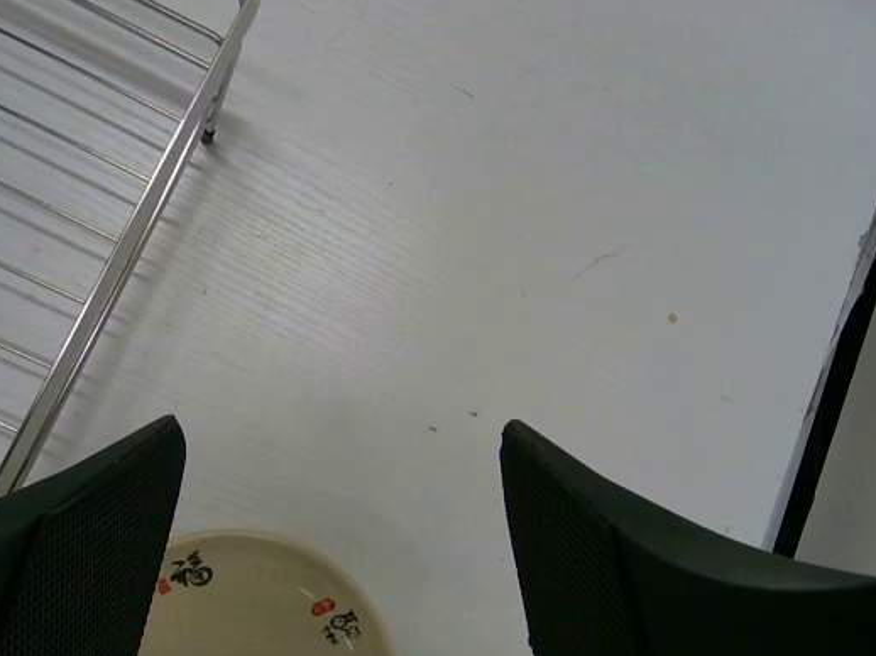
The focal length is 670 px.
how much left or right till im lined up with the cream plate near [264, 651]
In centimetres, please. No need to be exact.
Should be 4 cm to the left.
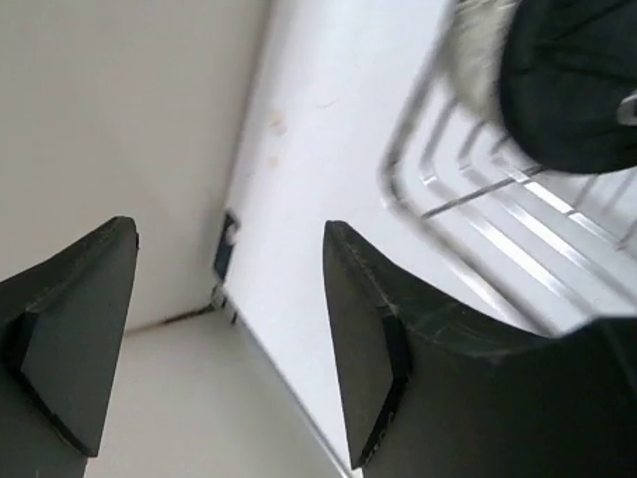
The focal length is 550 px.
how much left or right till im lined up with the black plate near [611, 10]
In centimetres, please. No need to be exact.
Should be 14 cm to the right.
